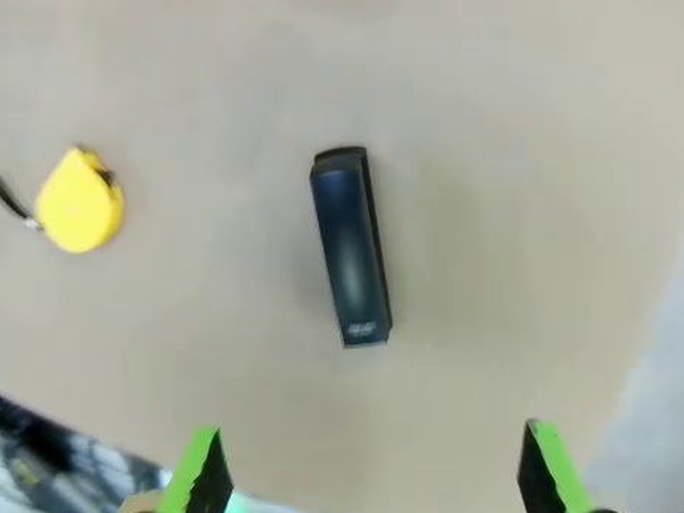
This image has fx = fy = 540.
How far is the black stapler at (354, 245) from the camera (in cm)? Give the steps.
Actual span ≈ 3.1 cm
Endpoints: (323, 251), (379, 242)
Span in pixels = √((379 − 323)² + (251 − 242)²) = 57 px
Distance = focal length × actual span ÷ span in pixels = 540 × 3.1 ÷ 57 = 29.4 cm
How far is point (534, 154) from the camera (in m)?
0.33
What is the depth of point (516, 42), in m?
0.31
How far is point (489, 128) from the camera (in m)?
0.32
